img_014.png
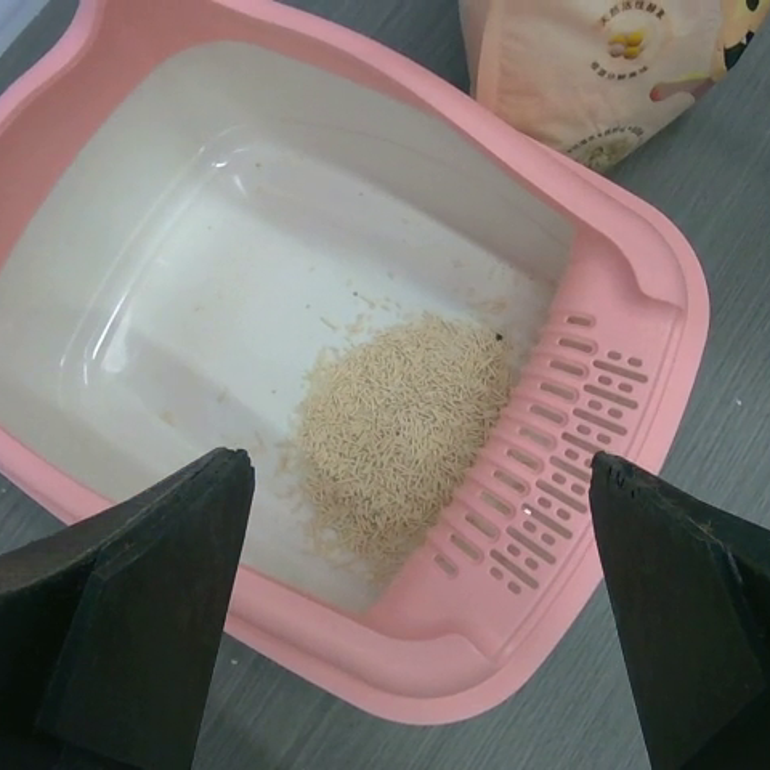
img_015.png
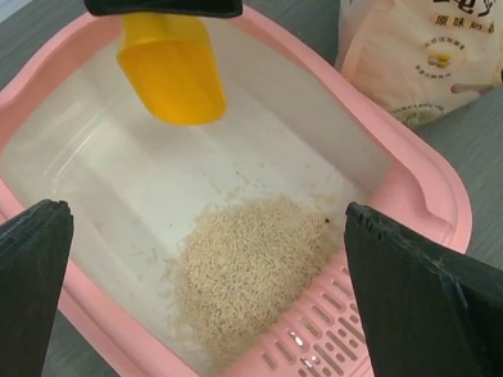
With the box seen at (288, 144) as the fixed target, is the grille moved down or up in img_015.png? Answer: Up
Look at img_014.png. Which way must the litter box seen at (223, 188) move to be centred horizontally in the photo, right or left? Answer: Right
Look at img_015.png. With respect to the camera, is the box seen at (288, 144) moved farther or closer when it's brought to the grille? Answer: Closer
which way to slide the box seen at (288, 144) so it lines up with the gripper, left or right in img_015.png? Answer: Left
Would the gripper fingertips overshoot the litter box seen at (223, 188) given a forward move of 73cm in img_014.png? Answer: Yes
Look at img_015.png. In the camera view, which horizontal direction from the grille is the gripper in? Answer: Left
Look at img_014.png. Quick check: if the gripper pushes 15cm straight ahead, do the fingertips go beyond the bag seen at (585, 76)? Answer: No
